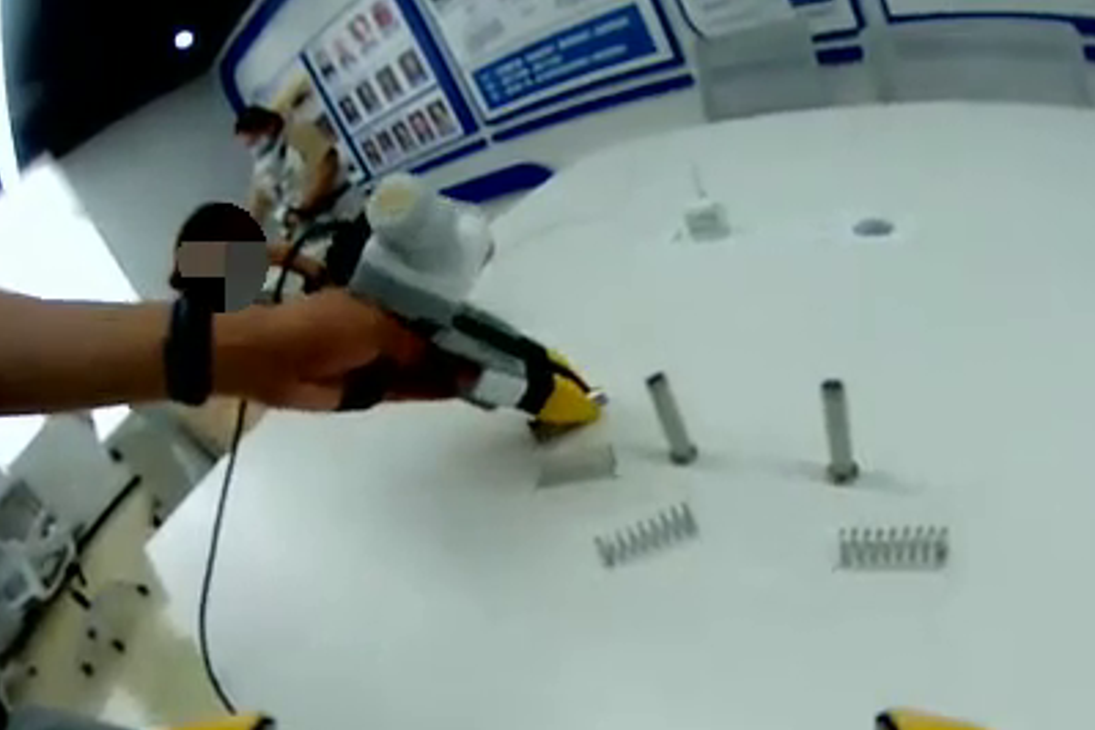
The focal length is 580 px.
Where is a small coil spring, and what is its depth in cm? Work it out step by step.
Location: (673, 525)
Edges: (600, 553), (693, 518)
Apparent size = sqrt((693 - 600)^2 + (553 - 518)^2) = 99 px
Real size ≈ 5.1 cm
Distance = focal length * real size / apparent size = 580 * 5.1 / 99 = 29.9 cm
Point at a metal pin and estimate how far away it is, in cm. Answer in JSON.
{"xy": [681, 445], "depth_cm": 32.2}
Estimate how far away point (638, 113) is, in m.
2.175
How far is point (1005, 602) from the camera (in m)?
0.186
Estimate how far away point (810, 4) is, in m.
1.433
